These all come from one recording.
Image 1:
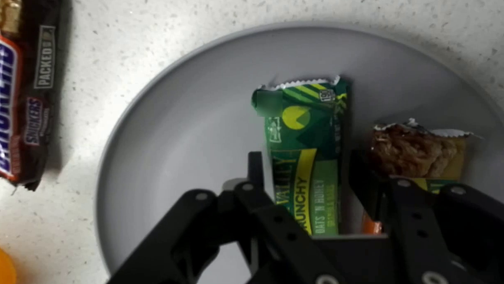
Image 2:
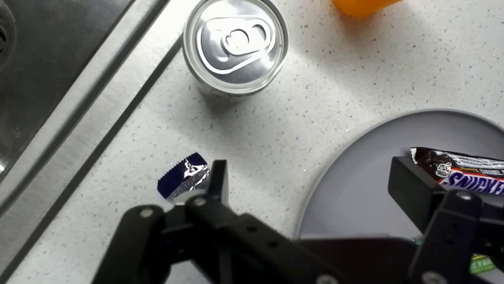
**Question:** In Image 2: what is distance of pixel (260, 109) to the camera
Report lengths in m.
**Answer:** 0.262 m

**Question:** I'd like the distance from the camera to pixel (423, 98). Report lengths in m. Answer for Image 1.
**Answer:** 0.162 m

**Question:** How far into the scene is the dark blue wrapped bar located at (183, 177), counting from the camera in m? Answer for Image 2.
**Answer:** 0.248 m

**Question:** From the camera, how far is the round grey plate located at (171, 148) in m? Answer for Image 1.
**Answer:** 0.191 m

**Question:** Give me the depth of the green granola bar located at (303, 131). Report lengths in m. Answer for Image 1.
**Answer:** 0.154 m

